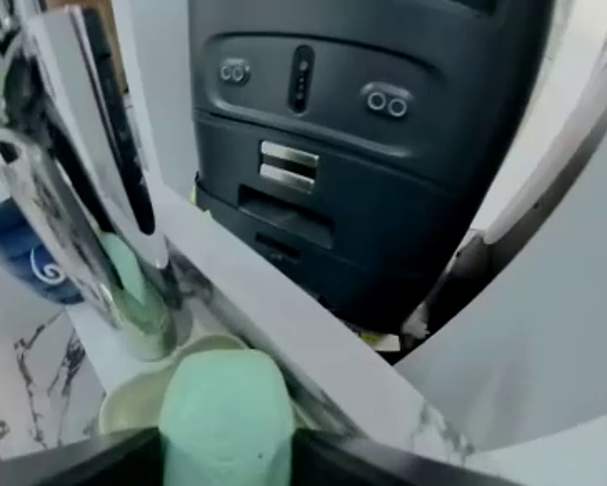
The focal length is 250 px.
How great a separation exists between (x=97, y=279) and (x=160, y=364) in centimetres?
6.7

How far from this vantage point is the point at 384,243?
0.429m

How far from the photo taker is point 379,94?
314 mm

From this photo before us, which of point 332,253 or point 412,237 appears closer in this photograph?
point 412,237

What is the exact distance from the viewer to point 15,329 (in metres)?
0.173

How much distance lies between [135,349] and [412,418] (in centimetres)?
14.2

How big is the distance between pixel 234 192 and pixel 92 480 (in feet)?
1.697

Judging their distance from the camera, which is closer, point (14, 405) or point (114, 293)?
point (114, 293)

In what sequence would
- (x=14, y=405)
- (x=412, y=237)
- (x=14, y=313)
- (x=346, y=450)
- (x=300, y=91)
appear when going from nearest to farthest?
(x=346, y=450), (x=14, y=405), (x=14, y=313), (x=300, y=91), (x=412, y=237)

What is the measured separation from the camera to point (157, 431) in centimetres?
6.8

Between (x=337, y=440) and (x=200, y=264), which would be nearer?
(x=337, y=440)

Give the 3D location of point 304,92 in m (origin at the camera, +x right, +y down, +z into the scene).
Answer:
(0.010, -0.207, 0.348)

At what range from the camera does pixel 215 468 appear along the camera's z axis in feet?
0.218

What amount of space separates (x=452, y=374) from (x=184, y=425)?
364 mm

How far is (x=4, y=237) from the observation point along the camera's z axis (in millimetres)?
68

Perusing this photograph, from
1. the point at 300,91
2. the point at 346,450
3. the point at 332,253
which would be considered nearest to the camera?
the point at 346,450

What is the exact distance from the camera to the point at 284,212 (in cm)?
51.2

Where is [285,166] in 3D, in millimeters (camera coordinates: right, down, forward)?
(-25, -125, 424)

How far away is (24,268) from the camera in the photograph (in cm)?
8.2

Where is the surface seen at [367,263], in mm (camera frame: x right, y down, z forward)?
(114, 33, 466)

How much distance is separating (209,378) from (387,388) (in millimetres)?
79

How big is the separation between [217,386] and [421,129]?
0.355 metres

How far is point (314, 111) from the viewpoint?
357mm
